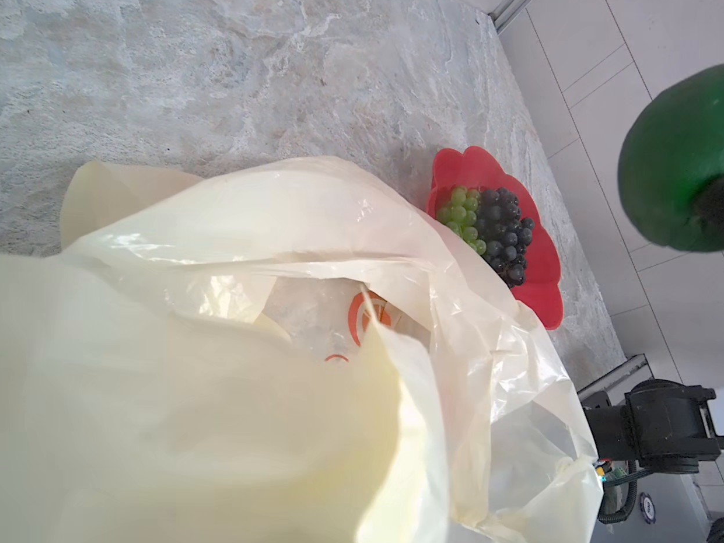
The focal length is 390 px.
how much farther the spot at (406,142) is than the spot at (699,248): 0.34 m
camera-to-red flower-shaped plate at (542,292) distance: 0.54 m
the spot at (432,114) depth: 0.58 m
closest between the spot at (105,80) and the spot at (693,17): the spot at (105,80)
distance from camera to the spot at (672,30): 0.68 m
lens-to-spot at (623,247) distance: 0.75 m
distance between the spot at (406,142) and the red flower-shaped plate at (542,292): 0.27 m
